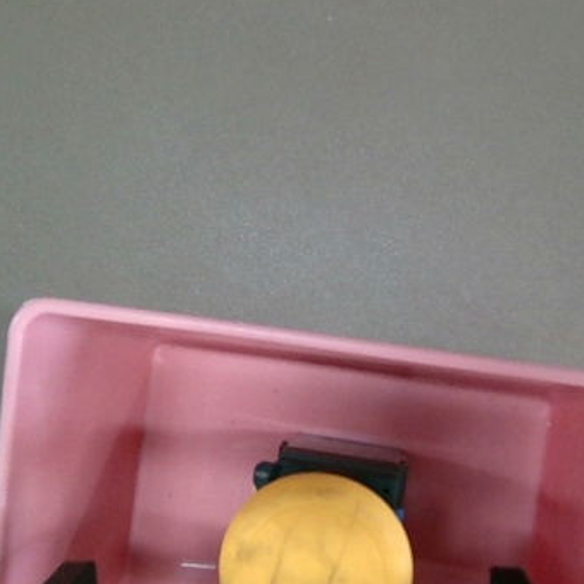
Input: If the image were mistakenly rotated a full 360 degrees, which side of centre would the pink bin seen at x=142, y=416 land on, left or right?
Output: Left.
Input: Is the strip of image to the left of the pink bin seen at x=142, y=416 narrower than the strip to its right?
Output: Yes.
